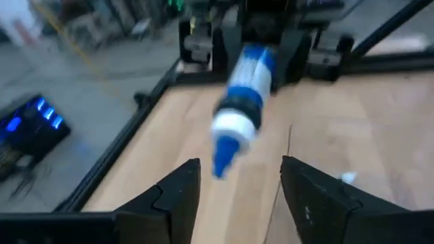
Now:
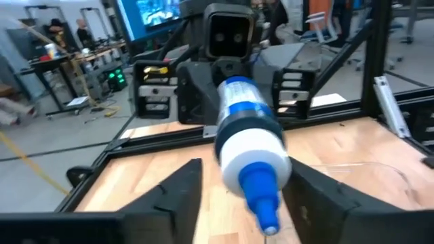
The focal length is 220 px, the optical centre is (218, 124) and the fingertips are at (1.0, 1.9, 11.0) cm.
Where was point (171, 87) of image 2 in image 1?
[209, 45]
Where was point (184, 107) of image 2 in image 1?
[218, 62]
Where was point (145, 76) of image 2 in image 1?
[191, 30]
